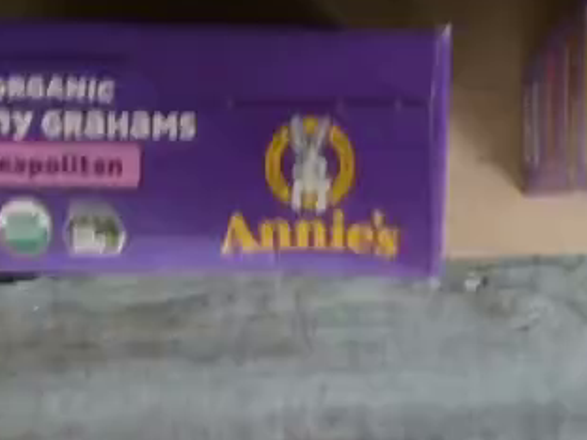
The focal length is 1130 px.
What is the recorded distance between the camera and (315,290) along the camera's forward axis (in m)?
0.471

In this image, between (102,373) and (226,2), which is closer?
(226,2)

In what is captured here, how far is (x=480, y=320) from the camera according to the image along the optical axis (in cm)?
46.3

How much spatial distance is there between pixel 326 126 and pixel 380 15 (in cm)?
21.1

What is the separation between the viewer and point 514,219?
15.52 inches

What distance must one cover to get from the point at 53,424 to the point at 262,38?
32.1 cm

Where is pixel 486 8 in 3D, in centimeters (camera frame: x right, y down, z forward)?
(6.7, -7.4, 39.6)

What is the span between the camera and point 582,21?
0.847ft

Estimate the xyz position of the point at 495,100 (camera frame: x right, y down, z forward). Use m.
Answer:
(0.071, -0.042, 0.395)

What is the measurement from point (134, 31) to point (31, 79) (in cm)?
2.0

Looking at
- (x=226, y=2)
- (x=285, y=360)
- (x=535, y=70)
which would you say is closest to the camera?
(x=535, y=70)

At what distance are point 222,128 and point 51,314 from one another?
0.304 meters

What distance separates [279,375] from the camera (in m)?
0.472

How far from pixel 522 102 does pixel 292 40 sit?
0.210 m

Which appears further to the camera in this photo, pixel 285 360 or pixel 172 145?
pixel 285 360

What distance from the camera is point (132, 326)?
480 mm

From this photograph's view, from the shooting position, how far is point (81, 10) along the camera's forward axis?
0.409m

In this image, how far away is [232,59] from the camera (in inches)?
7.84

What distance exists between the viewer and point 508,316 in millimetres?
462

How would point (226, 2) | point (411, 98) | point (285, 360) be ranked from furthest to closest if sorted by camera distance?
point (285, 360) → point (226, 2) → point (411, 98)

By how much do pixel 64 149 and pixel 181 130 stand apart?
0.021 m

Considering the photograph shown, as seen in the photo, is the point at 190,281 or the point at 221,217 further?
the point at 190,281

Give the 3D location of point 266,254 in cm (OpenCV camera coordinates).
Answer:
(-0.5, 0.6, 19.9)
